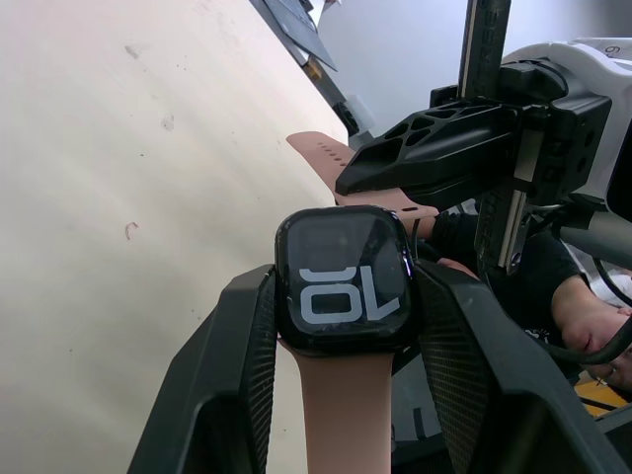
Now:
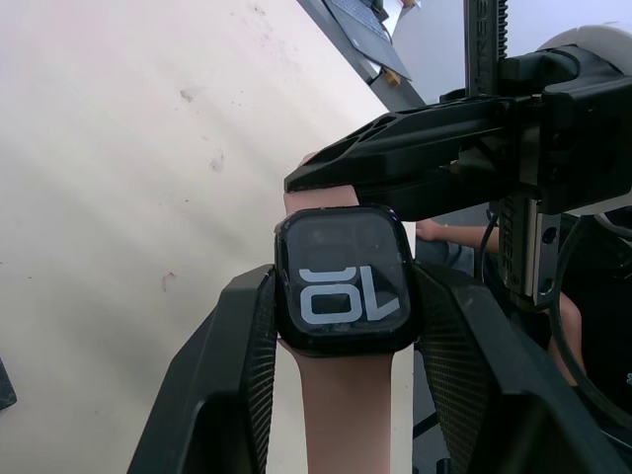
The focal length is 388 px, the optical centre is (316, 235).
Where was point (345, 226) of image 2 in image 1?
moved
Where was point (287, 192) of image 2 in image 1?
moved
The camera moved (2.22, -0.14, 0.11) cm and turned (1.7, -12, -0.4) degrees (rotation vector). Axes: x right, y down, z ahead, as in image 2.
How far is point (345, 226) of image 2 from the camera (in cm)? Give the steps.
In image 1: it moved, so can't triangulate
Estimated depth ≈ 9.9 cm
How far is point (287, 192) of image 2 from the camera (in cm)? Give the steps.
In image 1: it moved, so can't triangulate
Estimated depth ≈ 11.4 cm
